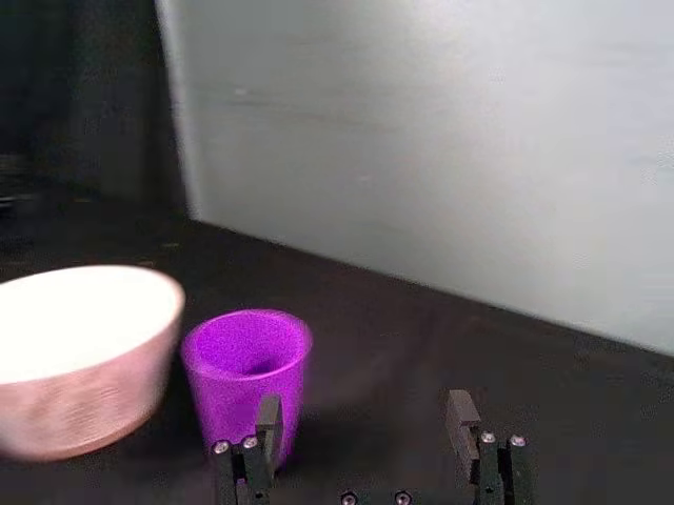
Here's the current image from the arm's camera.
Can you tell how far the cup at (246,362) is from the camera? Give it in centimetres.
27.3
Could you estimate how far pixel (304,433) is from the camera? Give it in centimetres.
30.4
What distance separates pixel (637,116) from the camera? Give it in centimetres.
58.0
10 cm — is pixel (305,419) closer than that to the camera?
no
Pixel (649,321) is less than 30 cm from camera, true?
no
Find the depth of pixel (189,241). Give it in centimetres.
56.8
Give the depth of pixel (378,79) relative to the camera. Give it in centimetres.
74.2
If you stretched a string from the cup at (246,362) straight to pixel (391,33), how long would it be? Give it in centimetres.
64.2
